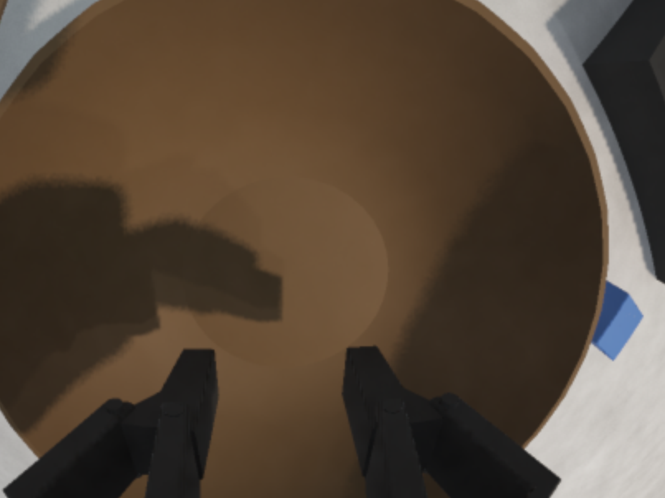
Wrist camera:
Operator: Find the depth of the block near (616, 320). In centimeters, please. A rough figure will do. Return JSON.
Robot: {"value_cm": 16}
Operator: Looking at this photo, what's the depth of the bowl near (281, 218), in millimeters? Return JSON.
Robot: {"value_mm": 137}
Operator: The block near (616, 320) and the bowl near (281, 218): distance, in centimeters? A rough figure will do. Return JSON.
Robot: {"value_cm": 17}
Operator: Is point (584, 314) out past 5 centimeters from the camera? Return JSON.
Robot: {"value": true}
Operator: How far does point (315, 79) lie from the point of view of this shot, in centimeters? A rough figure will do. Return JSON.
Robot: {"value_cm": 10}
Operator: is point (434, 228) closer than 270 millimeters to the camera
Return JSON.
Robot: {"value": true}
